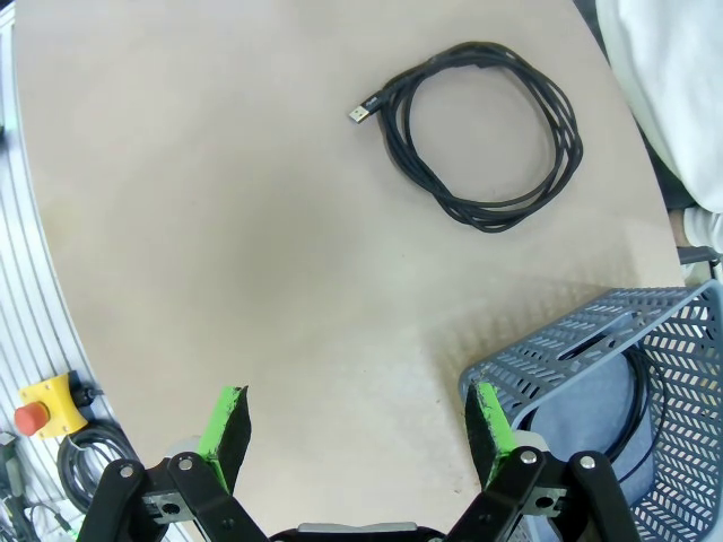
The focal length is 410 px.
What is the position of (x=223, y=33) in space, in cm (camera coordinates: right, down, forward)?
(-12.4, -22.4, 30.9)

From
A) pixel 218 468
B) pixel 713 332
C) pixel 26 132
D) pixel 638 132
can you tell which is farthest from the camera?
pixel 638 132

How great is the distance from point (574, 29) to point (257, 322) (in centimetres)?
43.8

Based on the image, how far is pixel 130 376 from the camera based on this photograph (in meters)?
0.316

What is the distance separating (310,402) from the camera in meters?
0.331

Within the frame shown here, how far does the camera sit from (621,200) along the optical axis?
0.351 m

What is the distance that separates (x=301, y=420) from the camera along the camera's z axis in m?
0.332

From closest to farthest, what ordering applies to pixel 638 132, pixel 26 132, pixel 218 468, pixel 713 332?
pixel 218 468 < pixel 713 332 < pixel 26 132 < pixel 638 132

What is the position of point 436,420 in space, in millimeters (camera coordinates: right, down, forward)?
(67, 123, 343)

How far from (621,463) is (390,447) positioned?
0.895ft

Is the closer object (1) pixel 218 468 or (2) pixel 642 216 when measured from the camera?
(1) pixel 218 468

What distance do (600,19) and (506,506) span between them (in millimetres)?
474

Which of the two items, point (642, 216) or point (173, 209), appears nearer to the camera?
point (173, 209)

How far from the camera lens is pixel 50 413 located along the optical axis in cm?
38.9

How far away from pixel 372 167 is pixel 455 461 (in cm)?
27.2

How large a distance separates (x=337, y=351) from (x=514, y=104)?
0.274m

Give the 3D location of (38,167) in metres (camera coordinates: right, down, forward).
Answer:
(-0.310, -0.109, 0.297)

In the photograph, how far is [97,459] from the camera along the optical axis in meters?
0.438

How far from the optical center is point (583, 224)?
13.69 inches

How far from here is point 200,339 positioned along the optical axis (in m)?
0.321

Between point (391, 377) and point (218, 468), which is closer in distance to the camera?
point (218, 468)

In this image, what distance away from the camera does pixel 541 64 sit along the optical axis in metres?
0.337

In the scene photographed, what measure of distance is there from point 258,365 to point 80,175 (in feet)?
0.781
